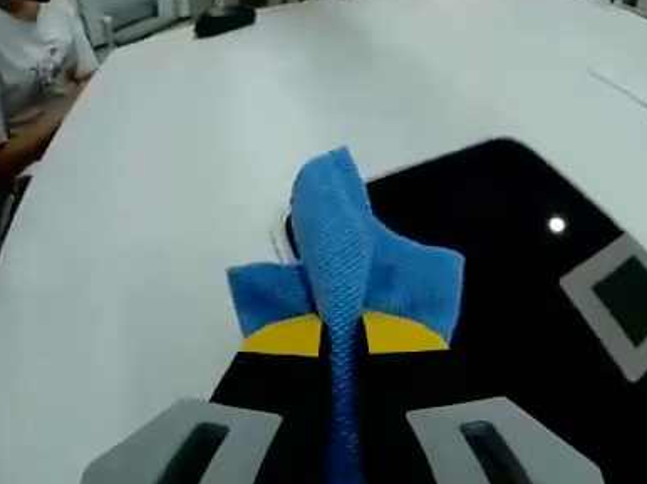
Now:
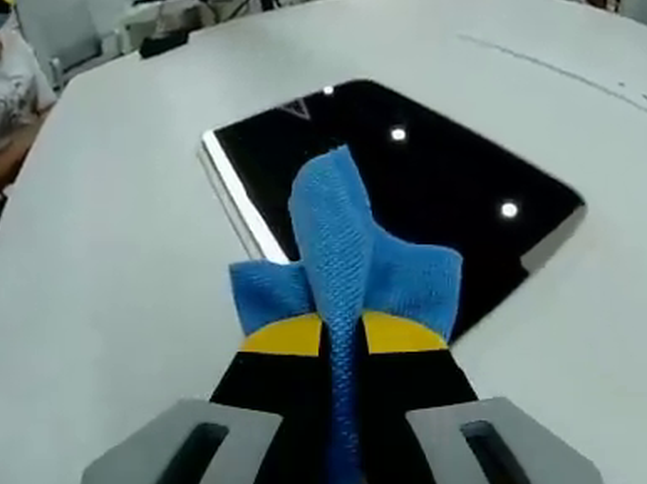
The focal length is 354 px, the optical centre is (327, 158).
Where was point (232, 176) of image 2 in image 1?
hidden
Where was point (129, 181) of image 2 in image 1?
[164, 270]
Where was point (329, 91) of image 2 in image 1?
[466, 152]
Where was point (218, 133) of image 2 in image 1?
hidden
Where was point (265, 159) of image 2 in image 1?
hidden
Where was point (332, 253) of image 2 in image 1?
moved
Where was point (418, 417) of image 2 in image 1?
on the gripper
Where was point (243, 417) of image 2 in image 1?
on the gripper
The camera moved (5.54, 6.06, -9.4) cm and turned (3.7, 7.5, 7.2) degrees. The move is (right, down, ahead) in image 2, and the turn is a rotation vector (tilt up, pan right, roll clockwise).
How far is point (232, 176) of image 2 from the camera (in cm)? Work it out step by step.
In image 1: hidden, so can't triangulate
Depth ≈ 21.8 cm
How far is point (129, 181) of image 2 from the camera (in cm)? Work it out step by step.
In image 1: (164, 270)
Lens distortion: too large to triangulate
Depth ≈ 23.8 cm
